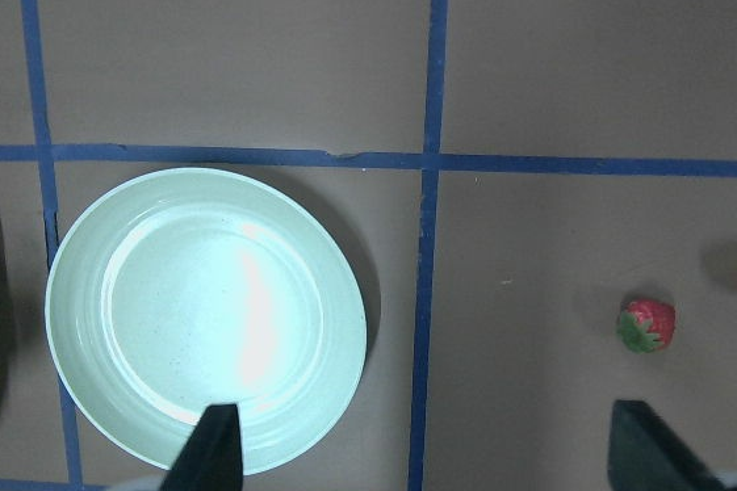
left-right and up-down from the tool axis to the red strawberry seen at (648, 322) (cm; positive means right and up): (14, -3)
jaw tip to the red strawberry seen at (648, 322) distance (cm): 25
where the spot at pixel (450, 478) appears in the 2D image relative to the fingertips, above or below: below
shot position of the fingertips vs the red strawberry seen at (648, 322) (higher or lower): lower
